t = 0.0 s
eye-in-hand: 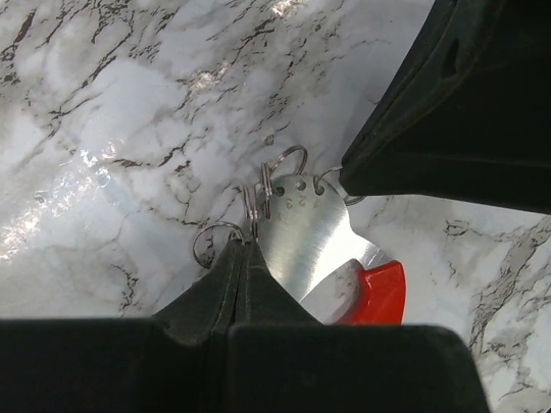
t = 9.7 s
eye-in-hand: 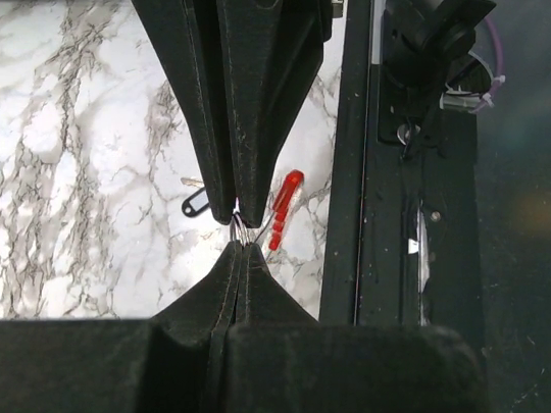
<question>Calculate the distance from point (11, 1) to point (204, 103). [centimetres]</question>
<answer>Around 55.5 cm</answer>
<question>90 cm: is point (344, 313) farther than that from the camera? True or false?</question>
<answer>False</answer>
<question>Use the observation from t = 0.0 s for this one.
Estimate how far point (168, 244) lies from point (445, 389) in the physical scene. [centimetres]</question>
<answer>Around 14.1 cm</answer>
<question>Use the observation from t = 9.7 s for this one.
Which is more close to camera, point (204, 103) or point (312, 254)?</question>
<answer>Point (204, 103)</answer>
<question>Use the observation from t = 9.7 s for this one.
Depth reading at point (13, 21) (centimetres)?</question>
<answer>Around 49.5 cm</answer>
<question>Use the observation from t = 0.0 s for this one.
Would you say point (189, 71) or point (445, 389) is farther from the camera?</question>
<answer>Point (189, 71)</answer>
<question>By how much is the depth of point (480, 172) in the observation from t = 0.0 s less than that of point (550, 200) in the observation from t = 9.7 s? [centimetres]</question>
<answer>31.6 cm</answer>
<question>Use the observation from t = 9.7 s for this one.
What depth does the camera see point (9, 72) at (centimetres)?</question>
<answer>Around 46.9 cm</answer>
